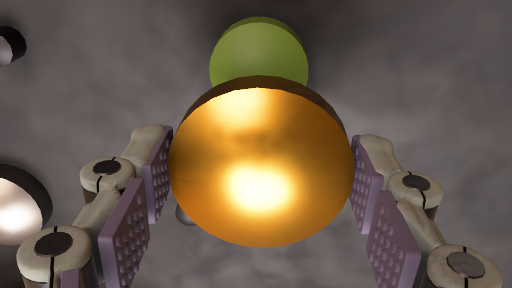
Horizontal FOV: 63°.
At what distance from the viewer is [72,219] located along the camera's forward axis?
0.25 m

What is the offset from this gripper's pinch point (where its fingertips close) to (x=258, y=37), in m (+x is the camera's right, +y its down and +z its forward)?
(0.000, -0.056, 0.035)

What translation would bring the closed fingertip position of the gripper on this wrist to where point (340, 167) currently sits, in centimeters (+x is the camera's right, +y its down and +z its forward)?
(2.6, -0.4, -0.2)

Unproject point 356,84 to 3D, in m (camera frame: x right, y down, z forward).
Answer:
(0.048, -0.028, 0.199)

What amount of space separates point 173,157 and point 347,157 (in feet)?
0.19

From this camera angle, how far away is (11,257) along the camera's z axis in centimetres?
26.4

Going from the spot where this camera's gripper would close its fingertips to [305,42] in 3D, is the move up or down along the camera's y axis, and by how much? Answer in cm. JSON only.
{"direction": "up", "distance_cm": 5.8}

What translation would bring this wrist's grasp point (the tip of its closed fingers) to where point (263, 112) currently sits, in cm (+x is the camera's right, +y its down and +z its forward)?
(0.1, -2.2, -1.1)

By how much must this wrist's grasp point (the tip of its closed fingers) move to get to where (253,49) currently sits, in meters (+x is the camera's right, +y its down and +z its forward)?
(-0.003, -0.051, 0.034)

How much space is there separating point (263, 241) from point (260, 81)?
0.06 metres

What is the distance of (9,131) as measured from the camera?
22.1cm

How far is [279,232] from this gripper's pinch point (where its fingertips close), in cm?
2.2

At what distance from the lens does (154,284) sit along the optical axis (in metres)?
0.27

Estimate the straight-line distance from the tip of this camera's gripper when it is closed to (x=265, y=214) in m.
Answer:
0.01

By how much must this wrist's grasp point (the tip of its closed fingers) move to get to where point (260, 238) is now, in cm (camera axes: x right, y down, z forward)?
(0.0, 2.2, 1.1)

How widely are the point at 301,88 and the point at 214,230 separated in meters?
0.06

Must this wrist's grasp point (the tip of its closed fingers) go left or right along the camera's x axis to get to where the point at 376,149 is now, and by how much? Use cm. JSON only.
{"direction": "right", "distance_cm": 3.8}

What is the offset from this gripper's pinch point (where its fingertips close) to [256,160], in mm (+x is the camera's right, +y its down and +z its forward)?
(-1, -7, -9)

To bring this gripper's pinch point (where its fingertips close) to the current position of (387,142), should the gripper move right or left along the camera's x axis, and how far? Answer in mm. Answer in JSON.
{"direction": "right", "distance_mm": 43}

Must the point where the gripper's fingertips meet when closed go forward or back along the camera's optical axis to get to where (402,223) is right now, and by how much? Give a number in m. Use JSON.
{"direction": "back", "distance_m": 0.035}
